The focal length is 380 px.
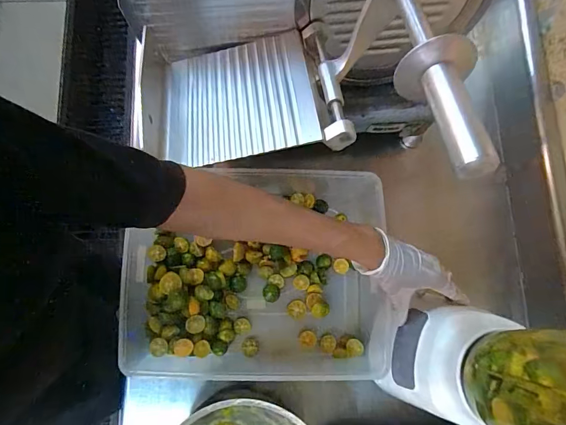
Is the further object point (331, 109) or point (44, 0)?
point (44, 0)

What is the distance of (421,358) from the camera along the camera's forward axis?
49.8 centimetres

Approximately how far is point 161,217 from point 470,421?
42.3 cm

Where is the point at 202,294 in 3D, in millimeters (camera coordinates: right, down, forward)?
(-127, 128, 587)

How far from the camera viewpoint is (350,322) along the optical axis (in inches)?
24.54

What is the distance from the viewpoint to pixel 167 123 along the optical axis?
57.3 centimetres

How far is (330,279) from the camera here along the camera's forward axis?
633 mm

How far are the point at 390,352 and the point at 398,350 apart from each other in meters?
0.01

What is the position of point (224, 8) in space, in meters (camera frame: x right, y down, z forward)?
(-0.076, -0.265, 0.489)

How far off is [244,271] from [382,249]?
9.64 inches

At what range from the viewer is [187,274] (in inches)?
23.02

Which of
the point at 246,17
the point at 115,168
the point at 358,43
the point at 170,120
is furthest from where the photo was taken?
the point at 170,120

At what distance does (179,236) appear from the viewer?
60.1 centimetres

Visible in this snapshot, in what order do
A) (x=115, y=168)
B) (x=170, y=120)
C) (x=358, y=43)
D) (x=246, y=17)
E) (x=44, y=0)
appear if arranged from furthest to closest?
1. (x=44, y=0)
2. (x=170, y=120)
3. (x=246, y=17)
4. (x=358, y=43)
5. (x=115, y=168)

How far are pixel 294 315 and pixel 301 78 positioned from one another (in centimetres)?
35.8

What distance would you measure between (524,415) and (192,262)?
463 mm

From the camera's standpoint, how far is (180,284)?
1.881 ft

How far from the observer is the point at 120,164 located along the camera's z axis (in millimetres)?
366

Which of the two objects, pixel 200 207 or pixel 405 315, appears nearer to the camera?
pixel 200 207

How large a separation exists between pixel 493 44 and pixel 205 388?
80.4 centimetres

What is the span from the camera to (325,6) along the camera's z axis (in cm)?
50.1

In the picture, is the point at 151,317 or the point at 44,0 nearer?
the point at 151,317

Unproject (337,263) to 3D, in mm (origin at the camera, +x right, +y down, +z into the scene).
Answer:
(89, 85, 634)
